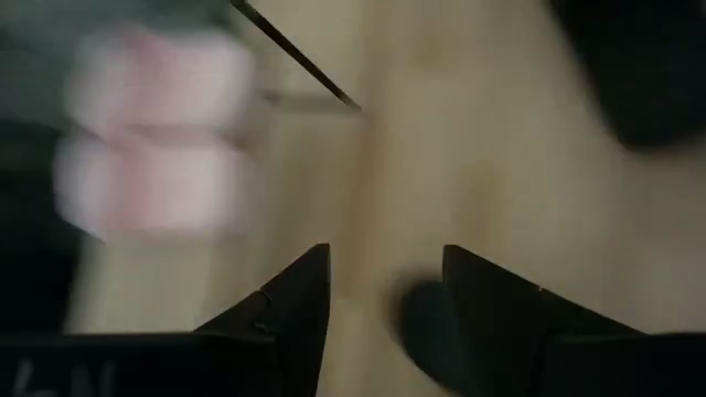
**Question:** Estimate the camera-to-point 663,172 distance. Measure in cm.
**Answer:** 29 cm

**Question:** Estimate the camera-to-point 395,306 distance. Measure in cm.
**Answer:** 38 cm

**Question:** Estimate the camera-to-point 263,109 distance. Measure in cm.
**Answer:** 49 cm

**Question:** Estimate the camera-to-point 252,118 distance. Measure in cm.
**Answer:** 50 cm

